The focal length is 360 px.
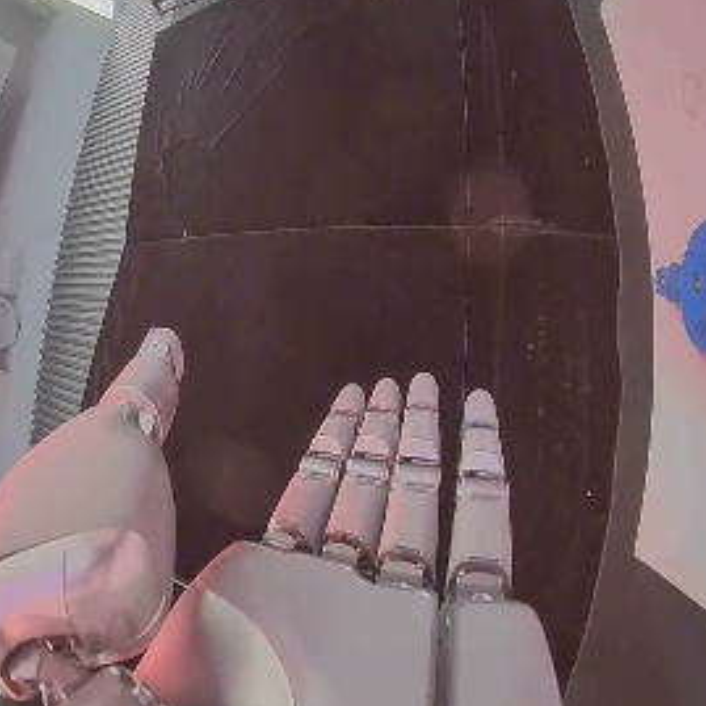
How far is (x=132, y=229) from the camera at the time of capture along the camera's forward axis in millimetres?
930

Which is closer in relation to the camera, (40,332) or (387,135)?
(387,135)

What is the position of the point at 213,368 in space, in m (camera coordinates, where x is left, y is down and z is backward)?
(0.340, 0.032, -0.833)

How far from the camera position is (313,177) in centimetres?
82.8

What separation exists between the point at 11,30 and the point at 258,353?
1959 mm

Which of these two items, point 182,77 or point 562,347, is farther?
point 182,77

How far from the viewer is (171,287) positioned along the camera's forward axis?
2.884ft

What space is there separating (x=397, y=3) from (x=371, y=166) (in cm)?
41.9

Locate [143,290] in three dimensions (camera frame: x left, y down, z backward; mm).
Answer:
(597, -149, -897)

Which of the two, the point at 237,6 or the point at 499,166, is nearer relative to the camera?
the point at 499,166

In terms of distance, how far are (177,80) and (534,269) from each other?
113.5cm

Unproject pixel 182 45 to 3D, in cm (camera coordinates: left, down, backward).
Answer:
(53.6, -86.8, -96.1)

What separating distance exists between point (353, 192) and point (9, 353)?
140.1 centimetres

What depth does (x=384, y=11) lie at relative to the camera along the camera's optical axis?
2.692ft

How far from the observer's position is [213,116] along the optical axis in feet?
2.954

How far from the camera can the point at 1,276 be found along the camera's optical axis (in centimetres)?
101.0

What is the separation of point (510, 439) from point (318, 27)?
96.5 centimetres

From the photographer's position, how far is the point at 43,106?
1.086 meters

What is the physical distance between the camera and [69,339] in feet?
3.078

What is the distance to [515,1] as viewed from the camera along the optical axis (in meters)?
0.753

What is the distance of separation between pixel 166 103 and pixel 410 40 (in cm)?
77.7
